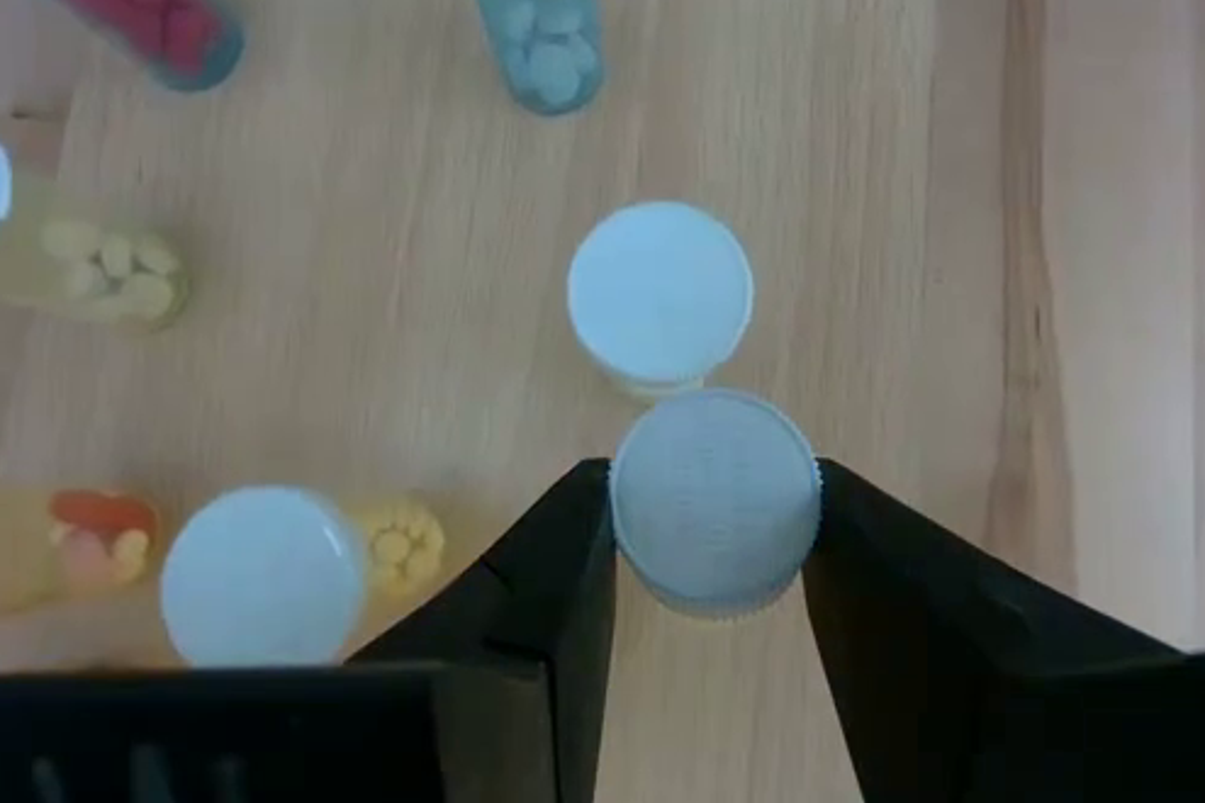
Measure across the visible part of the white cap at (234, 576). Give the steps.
True size ≈ 2.7 cm
Endpoints: (161, 576), (363, 576)
Size in the image = 363 - 161 = 202 px
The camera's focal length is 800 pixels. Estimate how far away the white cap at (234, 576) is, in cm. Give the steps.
Distance = focal length * true size / size in the image = 800 * 2.7 / 202 = 10.7 cm
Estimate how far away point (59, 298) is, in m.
0.14
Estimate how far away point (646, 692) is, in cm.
16.1
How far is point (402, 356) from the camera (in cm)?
17.0
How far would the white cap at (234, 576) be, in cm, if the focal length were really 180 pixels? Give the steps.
Distance = focal length * true size / size in the image = 180 * 2.7 / 202 = 2.4 cm
